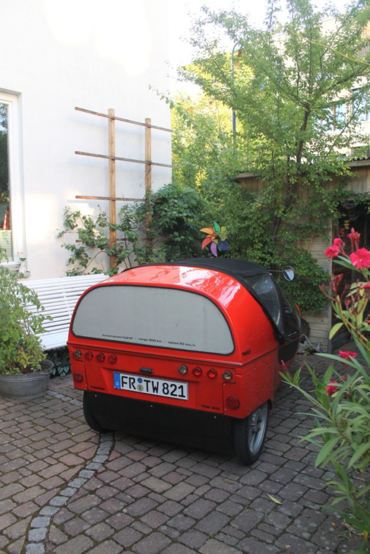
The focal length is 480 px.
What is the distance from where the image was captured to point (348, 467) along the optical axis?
2.41 metres

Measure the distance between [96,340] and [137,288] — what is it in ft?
2.04

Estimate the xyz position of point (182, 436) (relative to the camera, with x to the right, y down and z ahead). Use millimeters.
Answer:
(-23, 1353, 4082)

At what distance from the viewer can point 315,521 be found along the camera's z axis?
333 centimetres

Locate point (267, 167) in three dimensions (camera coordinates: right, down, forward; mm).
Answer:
(1330, -1760, 7746)

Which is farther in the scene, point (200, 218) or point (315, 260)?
point (200, 218)

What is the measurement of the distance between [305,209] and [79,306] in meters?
4.93

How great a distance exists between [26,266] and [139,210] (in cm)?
258

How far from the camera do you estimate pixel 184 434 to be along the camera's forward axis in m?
4.04

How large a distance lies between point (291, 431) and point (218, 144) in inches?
249

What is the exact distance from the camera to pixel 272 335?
4.35 meters

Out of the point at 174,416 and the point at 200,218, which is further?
the point at 200,218

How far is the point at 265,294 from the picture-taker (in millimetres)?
4691

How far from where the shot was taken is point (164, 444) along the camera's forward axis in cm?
455

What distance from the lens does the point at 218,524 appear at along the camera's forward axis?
3.29 meters

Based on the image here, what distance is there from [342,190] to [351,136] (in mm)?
865

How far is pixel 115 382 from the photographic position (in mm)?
4215

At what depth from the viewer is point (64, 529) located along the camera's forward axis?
10.6 ft

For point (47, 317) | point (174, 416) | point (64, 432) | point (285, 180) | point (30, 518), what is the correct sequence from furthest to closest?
point (285, 180), point (47, 317), point (64, 432), point (174, 416), point (30, 518)

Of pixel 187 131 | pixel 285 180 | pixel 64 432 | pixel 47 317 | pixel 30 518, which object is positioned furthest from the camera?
pixel 187 131

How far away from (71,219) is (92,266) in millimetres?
955

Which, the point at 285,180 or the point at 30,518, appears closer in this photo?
the point at 30,518

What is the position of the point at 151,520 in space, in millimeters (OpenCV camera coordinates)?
(-232, 1680, 3332)
